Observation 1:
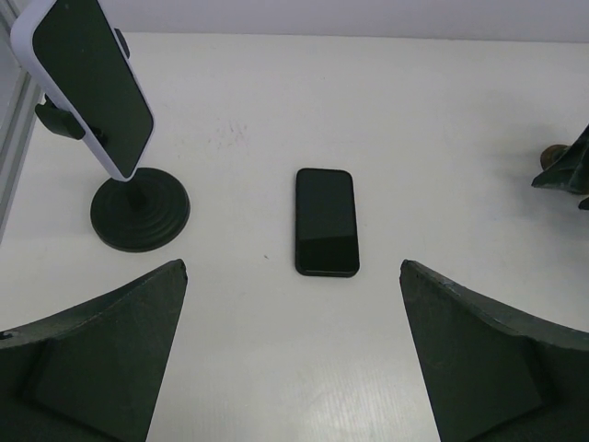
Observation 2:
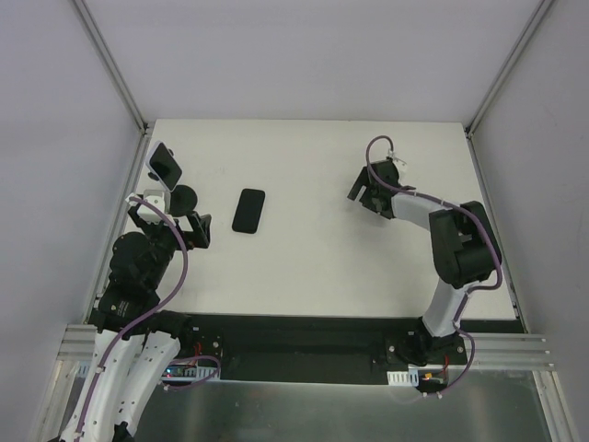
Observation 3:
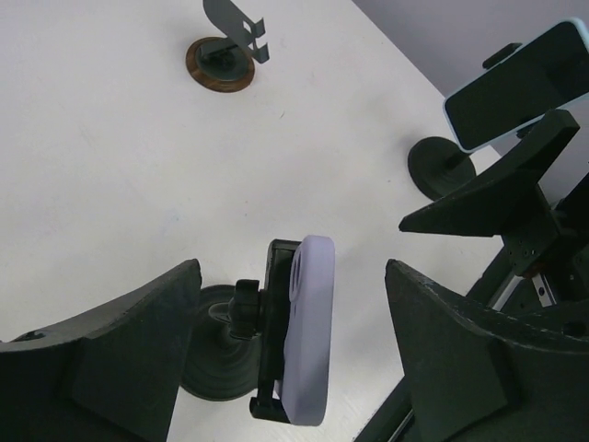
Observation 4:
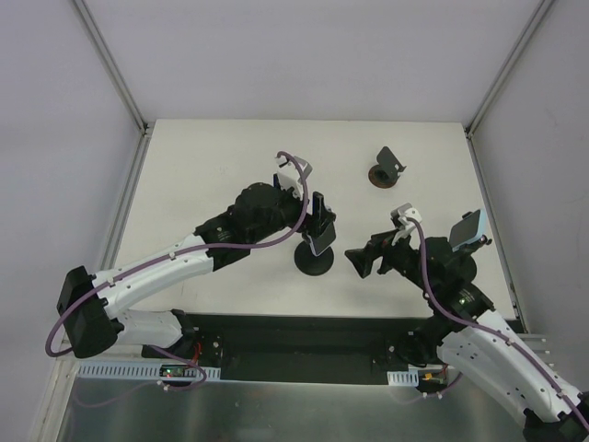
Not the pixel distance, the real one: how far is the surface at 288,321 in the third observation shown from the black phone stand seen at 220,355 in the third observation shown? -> approx. 19.9 cm
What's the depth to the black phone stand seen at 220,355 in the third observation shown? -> approx. 34.9 cm
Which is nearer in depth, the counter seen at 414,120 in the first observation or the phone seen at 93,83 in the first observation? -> the phone
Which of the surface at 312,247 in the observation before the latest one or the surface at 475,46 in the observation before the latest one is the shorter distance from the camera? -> the surface at 312,247 in the observation before the latest one
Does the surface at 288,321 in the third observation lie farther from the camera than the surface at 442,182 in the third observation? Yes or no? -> no
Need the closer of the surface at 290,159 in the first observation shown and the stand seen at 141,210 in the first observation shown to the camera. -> the stand seen at 141,210 in the first observation shown
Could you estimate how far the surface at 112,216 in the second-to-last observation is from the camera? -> approx. 38.0 cm
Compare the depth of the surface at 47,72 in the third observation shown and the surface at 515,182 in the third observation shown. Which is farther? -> the surface at 47,72 in the third observation shown
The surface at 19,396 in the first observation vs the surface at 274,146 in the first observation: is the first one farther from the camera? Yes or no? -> no
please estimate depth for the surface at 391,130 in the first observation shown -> approx. 55.1 cm
